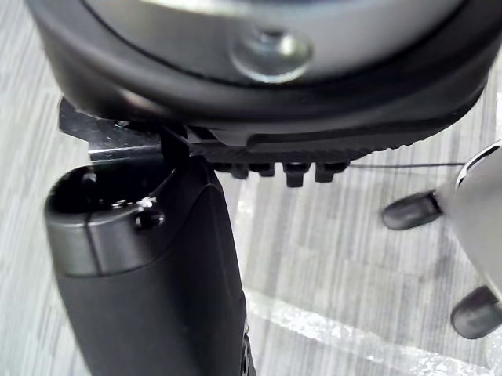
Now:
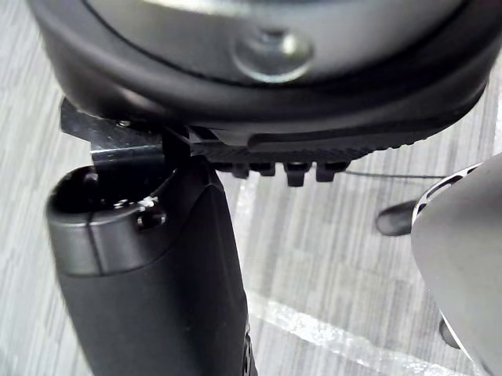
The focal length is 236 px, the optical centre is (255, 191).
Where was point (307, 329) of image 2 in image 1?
[315, 328]
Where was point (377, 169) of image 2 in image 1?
[381, 162]
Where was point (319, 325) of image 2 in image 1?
[327, 323]
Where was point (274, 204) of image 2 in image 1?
[276, 201]
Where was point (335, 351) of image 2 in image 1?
[345, 349]
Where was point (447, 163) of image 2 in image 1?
[450, 153]
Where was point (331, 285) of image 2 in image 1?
[338, 282]
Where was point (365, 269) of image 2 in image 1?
[372, 263]
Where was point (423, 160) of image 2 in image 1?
[426, 150]
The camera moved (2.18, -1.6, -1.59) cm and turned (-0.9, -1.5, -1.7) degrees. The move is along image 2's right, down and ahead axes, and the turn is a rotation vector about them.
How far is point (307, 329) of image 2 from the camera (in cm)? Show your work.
In image 1: (315, 328)
Lens distortion: small
Without the rotation = (315, 328) rotated by (0.9, 1.5, 1.7) degrees = (317, 326)
Disparity in x = 317 - 307 = 10 px
Pixels from centre = 317 - 255 = 62 px
Depth = (focal length × move right - pixels from centre × move ahead) / disparity = (236 × 2.18 - 62 × (-1.59)) / 10 = (514.48 - (-98.58)) / 10 = 613.06 / 10 = 61.3 cm
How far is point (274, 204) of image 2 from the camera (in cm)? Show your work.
In image 1: (276, 201)
Lens distortion: small
Without the rotation = (276, 201) rotated by (0.9, 1.5, 1.7) degrees = (282, 198)
Disparity in x = 282 - 274 = 8 px, too small to triangulate
Depth by eye ≈ 67.2 cm
